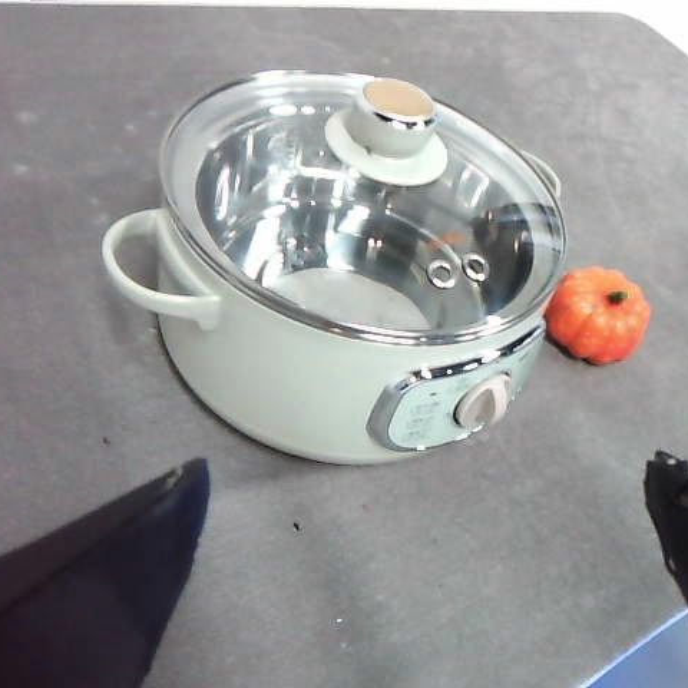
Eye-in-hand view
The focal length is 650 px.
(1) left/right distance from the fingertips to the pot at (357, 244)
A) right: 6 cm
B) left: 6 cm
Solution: B) left: 6 cm
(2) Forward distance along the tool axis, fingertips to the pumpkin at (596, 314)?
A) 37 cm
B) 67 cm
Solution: A) 37 cm
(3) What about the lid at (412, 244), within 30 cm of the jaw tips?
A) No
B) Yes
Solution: A) No
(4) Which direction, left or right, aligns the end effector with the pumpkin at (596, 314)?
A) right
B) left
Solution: A) right
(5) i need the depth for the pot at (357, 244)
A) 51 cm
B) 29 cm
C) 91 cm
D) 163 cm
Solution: A) 51 cm
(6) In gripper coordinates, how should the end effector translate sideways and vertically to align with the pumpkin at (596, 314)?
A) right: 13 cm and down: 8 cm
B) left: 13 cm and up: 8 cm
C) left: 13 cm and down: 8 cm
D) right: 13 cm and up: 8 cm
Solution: A) right: 13 cm and down: 8 cm
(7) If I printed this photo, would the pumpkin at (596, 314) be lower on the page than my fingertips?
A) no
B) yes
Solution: A) no
